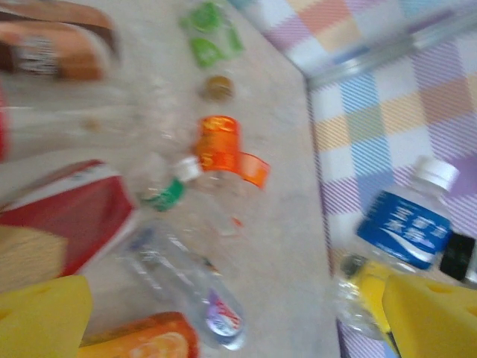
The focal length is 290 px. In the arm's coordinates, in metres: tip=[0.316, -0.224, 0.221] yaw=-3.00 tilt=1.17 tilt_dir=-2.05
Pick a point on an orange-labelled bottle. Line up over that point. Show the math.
Orange-labelled bottle: pixel (220, 142)
Spot straight below the gripper: (2, 296)
Offset right in the image ≈ 0.159 m
Offset up in the image ≈ 0.174 m
Image right, in the arm's axes = (cos(yaw), sin(yaw)) = (cos(-3.00), sin(-3.00)) = (-0.990, -0.141)
Image up, in the arm's axes = (-sin(yaw), cos(yaw)) = (0.141, -0.990)
Move = offset right * image right + offset up * image up = 0.159 * (-0.990, -0.141) + 0.174 * (0.141, -0.990) = (-0.133, -0.195) m
Target = tip + move = (0.316, -0.224) + (-0.133, -0.195) = (0.183, -0.419) m
Length of the move = sqrt((-0.133)^2 + (-0.195)^2) = 0.236 m
Already lined up (within 0.02 m)? 0.236 >= 0.02, so no
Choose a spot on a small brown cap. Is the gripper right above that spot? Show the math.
Small brown cap: pixel (218, 88)
Spot straight below the gripper: (2, 296)
Offset right in the image ≈ 0.168 m
Offset up in the image ≈ 0.267 m
Image right, in the arm's axes = (cos(yaw), sin(yaw)) = (cos(-3.00), sin(-3.00)) = (-0.990, -0.141)
Image up, in the arm's axes = (-sin(yaw), cos(yaw)) = (0.141, -0.990)
Move = offset right * image right + offset up * image up = 0.168 * (-0.990, -0.141) + 0.267 * (0.141, -0.990) = (-0.129, -0.288) m
Target = tip + move = (0.316, -0.224) + (-0.129, -0.288) = (0.187, -0.512) m
Length of the move = sqrt((-0.129)^2 + (-0.288)^2) = 0.316 m
Lined up (within 0.02 m)? 0.316 >= 0.02, so no
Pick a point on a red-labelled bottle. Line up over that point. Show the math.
Red-labelled bottle: pixel (74, 215)
Spot straight below the gripper: (2, 296)
Offset right in the image ≈ 0.006 m
Offset up in the image ≈ 0.048 m
Image right, in the arm's axes = (cos(yaw), sin(yaw)) = (cos(-3.00), sin(-3.00)) = (-0.990, -0.141)
Image up, in the arm's axes = (-sin(yaw), cos(yaw)) = (0.141, -0.990)
Move = offset right * image right + offset up * image up = 0.006 * (-0.990, -0.141) + 0.048 * (0.141, -0.990) = (0.001, -0.048) m
Target = tip + move = (0.316, -0.224) + (0.001, -0.048) = (0.317, -0.272) m
Length of the move = sqrt(0.001^2 + (-0.048)^2) = 0.048 m
Already lined up (within 0.02 m)? 0.048 >= 0.02, so no
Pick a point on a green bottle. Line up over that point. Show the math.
Green bottle: pixel (204, 33)
Spot straight below the gripper: (2, 296)
Offset right in the image ≈ 0.134 m
Offset up in the image ≈ 0.338 m
Image right, in the arm's axes = (cos(yaw), sin(yaw)) = (cos(-3.00), sin(-3.00)) = (-0.990, -0.141)
Image up, in the arm's axes = (-sin(yaw), cos(yaw)) = (0.141, -0.990)
Move = offset right * image right + offset up * image up = 0.134 * (-0.990, -0.141) + 0.338 * (0.141, -0.990) = (-0.085, -0.354) m
Target = tip + move = (0.316, -0.224) + (-0.085, -0.354) = (0.231, -0.578) m
Length of the move = sqrt((-0.085)^2 + (-0.354)^2) = 0.364 m
Already lined up (within 0.02 m)? 0.364 >= 0.02, so no
